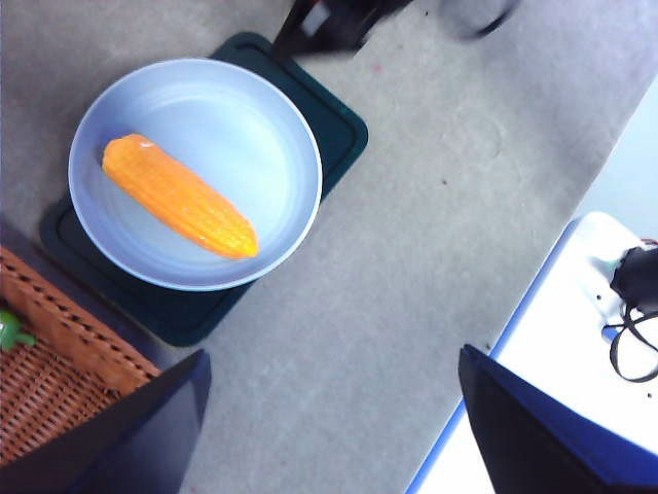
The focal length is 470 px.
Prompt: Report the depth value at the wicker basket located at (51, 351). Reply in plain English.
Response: The distance between the lens and the wicker basket located at (51, 351) is 0.36 meters.

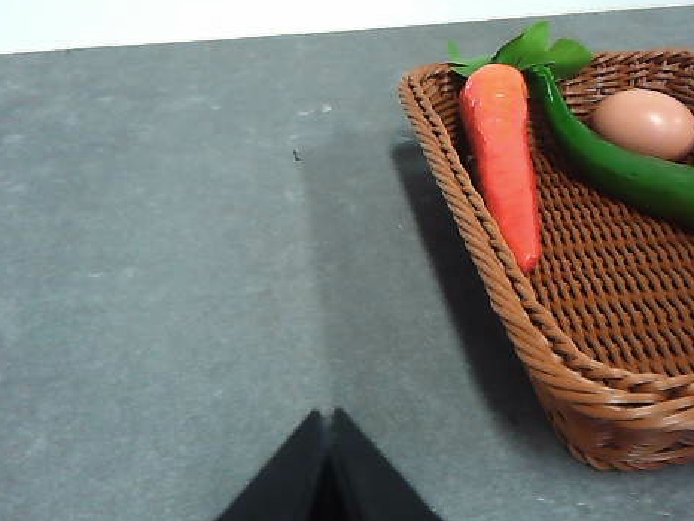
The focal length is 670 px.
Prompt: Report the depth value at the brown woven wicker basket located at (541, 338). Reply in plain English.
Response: The distance between the lens and the brown woven wicker basket located at (541, 338) is 0.22 meters.

